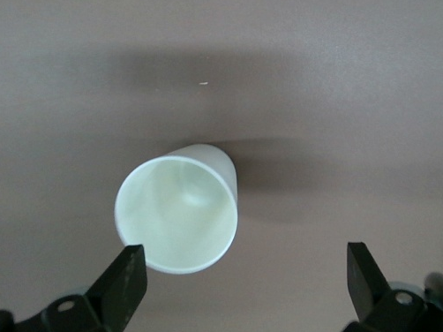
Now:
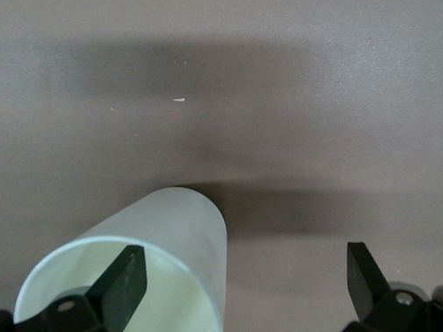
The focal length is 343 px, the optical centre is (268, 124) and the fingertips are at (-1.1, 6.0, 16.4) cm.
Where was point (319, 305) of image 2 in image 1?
[301, 230]
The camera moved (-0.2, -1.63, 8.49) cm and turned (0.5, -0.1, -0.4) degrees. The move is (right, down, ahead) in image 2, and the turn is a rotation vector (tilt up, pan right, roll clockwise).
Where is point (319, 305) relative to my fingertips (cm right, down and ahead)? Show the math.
Match in image 1: (301, 230)
Lens distortion: small
With the camera's turn undone = (301, 230) rotated by (-0.5, 0.1, 0.4) degrees = (301, 234)
Shift in y = 234 − 305 = -71 px
Pixels from centre = 234 − 124 = 110 px
Depth = (focal length × move down − pixels from centre × move ahead) ÷ shift = (343 × (-1.63) − 110 × 8.49) ÷ (-71) = (-559.09 − 933.9) ÷ (-71) = -1492.99 ÷ (-71) = 21.0 cm
Right of the camera ≈ 3.1 cm
Down from the camera ≈ 11.3 cm
From the fingertips = (right, down, depth) − fingertips = (3.1, 11.3, 21.0) − (-1.1, 6.0, 16.4) = (4.2, 5.3, 4.6) cm
Would the fingertips close on that exact spot? no
